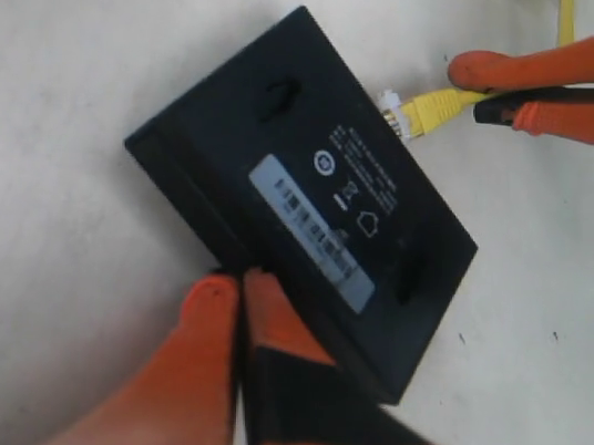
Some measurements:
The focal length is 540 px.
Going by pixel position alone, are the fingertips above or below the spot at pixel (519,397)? above
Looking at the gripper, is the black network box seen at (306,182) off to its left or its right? right
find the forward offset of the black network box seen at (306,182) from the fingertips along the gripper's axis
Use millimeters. 8
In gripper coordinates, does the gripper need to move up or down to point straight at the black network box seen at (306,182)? up
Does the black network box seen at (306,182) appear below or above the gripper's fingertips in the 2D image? above
